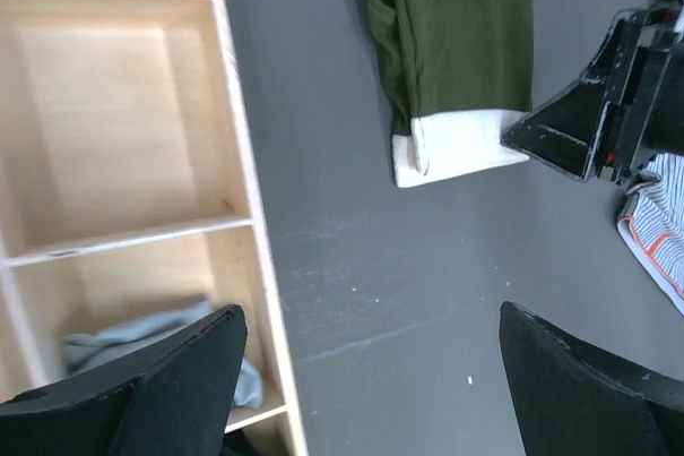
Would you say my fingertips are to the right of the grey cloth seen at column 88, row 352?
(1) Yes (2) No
(1)
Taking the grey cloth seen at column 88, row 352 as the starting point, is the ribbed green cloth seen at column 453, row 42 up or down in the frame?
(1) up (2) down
(1)
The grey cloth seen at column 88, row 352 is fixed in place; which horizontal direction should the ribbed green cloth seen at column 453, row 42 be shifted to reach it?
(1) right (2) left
(2)
